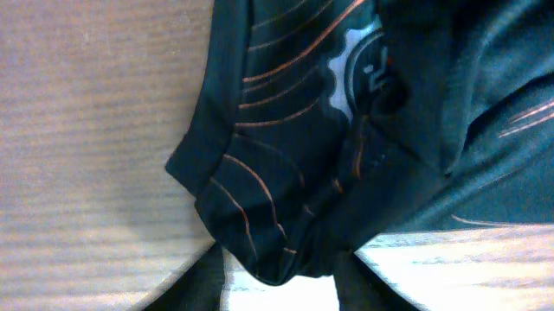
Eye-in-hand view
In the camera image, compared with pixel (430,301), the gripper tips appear higher.
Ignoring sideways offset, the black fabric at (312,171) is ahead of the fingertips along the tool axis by 1.7 cm.
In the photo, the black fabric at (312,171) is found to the right of the gripper.
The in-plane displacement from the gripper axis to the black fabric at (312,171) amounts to 1.3 cm to the right and 2.3 cm up.
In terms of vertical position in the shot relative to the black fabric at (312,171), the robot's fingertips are further down.
